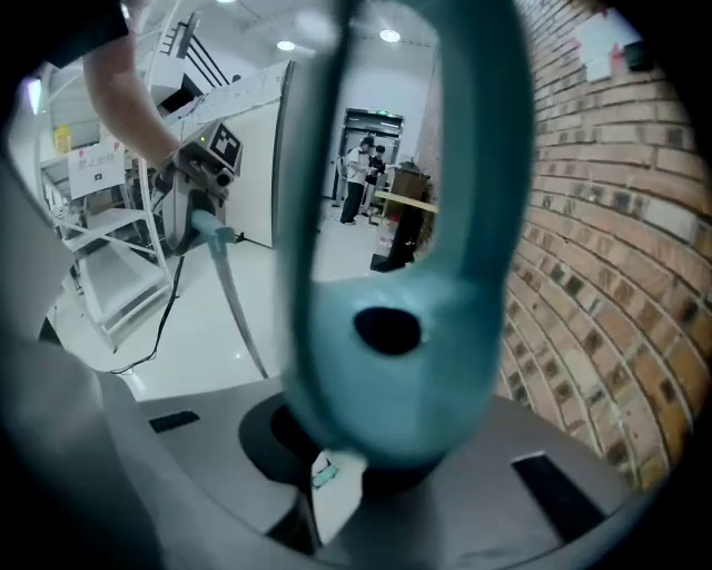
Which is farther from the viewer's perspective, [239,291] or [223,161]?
[239,291]

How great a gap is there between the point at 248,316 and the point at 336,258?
1.065 meters

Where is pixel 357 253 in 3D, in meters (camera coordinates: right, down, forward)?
(0.083, -0.354, 1.975)

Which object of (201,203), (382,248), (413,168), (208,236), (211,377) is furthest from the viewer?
(413,168)

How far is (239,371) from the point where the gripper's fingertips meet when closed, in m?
0.827

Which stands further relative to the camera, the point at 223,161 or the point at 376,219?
the point at 376,219

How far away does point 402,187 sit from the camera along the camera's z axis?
70.63 inches

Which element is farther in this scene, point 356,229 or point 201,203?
point 356,229

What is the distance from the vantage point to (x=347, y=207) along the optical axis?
2956 millimetres

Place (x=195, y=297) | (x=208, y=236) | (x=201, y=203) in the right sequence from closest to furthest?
1. (x=208, y=236)
2. (x=201, y=203)
3. (x=195, y=297)

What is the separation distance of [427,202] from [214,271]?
2366mm

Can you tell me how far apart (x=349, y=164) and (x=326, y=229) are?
1.332 meters

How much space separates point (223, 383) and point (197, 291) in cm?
79.2

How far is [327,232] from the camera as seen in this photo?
244.4 cm

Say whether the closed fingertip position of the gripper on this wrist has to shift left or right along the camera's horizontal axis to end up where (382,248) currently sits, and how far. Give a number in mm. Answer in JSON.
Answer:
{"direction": "right", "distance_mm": 385}

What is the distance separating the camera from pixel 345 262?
5.670 feet

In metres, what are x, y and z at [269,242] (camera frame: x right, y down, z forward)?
(-0.849, -0.429, 1.638)

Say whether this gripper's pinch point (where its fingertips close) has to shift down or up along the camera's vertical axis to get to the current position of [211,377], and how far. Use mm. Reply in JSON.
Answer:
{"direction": "down", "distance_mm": 384}

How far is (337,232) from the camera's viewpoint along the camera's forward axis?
8.298 ft

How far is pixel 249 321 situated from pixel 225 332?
156 mm

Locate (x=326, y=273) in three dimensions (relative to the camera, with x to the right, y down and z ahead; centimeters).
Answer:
(-21.6, -8.6, 148.4)

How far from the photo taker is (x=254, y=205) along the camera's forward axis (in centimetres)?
148.3

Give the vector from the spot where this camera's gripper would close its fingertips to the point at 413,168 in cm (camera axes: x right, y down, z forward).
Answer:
(121.8, -226.2, 265.7)

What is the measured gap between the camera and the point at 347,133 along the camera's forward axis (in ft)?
14.617

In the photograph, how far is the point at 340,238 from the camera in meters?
2.300

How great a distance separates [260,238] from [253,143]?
970 mm

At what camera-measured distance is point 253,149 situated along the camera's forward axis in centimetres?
118.8
